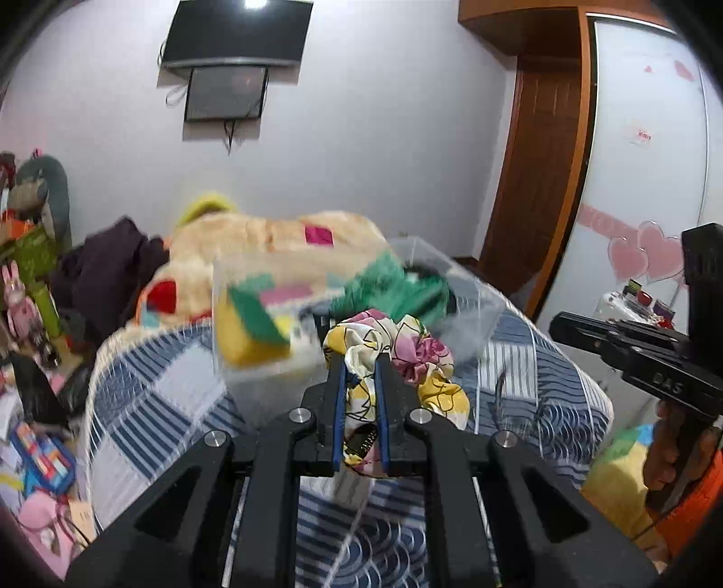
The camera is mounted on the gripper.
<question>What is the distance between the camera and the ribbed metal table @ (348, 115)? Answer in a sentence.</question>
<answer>No ribbed metal table in view, so I can't say.</answer>
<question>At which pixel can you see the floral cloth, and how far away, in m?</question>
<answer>(406, 358), 0.13 metres</answer>
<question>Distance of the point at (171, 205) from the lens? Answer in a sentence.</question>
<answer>Its depth is about 1.16 metres.</answer>
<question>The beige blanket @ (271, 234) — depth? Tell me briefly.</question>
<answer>0.72 metres from the camera.</answer>
